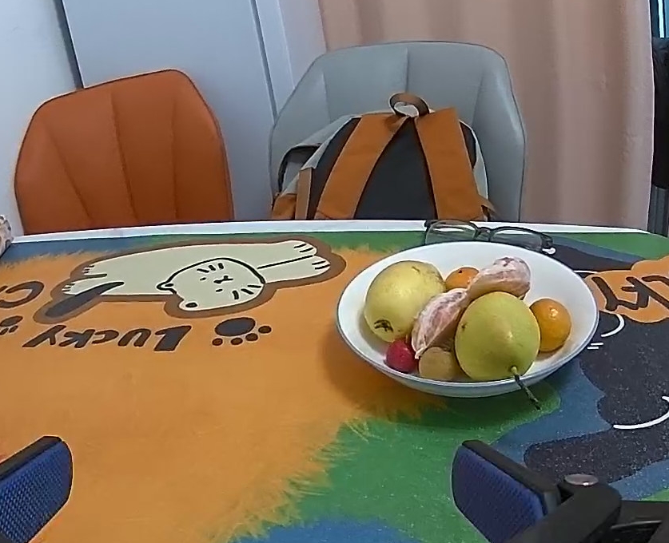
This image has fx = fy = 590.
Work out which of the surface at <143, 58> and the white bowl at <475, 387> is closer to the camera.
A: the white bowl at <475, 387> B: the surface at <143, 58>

A

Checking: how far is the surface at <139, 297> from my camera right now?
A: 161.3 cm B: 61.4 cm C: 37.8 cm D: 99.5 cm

B

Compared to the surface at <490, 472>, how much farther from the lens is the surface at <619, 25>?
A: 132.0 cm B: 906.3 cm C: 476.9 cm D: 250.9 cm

A

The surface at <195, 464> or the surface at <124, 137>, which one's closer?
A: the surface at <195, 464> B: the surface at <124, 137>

A

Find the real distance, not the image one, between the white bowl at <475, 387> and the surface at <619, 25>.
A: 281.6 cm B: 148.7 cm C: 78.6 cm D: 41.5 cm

B

